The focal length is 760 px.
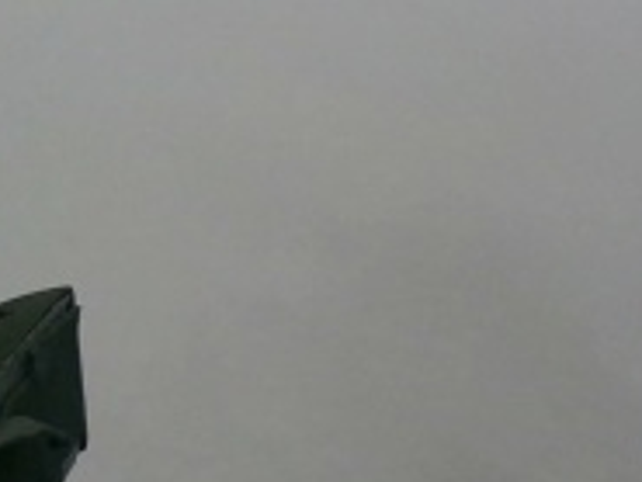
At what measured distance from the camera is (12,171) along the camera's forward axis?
0.224 m

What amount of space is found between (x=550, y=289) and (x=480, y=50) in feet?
0.316

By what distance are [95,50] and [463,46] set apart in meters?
0.124

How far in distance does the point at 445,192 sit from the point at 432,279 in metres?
0.030

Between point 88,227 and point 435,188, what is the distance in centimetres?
9.5

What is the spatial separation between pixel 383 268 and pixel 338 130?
5.5 cm

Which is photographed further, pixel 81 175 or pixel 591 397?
pixel 81 175

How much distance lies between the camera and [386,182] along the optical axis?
21.0cm

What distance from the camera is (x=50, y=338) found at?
87 mm

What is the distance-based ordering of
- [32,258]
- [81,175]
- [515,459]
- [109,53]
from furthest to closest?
[109,53], [81,175], [32,258], [515,459]

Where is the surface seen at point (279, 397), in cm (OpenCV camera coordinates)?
(-0.9, 3.5, 16.8)

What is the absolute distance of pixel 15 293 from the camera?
0.193 m

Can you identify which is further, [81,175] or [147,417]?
[81,175]

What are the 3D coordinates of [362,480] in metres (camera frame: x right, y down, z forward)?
(0.009, 0.050, 0.153)

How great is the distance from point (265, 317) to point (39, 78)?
130 mm

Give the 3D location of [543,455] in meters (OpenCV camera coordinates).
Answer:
(0.046, 0.045, 0.155)

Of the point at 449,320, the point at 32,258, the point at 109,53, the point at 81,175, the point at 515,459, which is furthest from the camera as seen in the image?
the point at 109,53

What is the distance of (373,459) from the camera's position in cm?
15.6

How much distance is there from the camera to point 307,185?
0.695 ft

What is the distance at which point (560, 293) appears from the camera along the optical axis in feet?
0.596

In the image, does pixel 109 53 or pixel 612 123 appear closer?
pixel 612 123

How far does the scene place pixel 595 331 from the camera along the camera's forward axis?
0.174 meters

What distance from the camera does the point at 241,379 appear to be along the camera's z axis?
17.1cm
